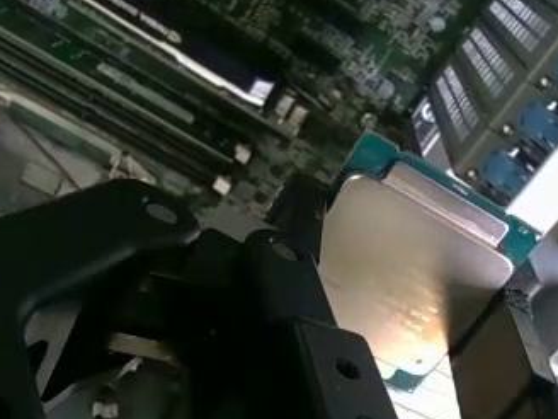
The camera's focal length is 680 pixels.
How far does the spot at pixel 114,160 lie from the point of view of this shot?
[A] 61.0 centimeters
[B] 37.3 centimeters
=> [B] 37.3 centimeters
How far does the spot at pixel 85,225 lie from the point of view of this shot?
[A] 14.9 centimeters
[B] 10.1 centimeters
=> [B] 10.1 centimeters
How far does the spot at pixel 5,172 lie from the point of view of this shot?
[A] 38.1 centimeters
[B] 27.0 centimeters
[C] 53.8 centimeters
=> [A] 38.1 centimeters
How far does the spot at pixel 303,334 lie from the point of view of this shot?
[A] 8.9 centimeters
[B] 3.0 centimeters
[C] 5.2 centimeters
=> [A] 8.9 centimeters
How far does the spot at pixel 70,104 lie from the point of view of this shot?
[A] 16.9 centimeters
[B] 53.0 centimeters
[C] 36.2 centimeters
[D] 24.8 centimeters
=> [C] 36.2 centimeters
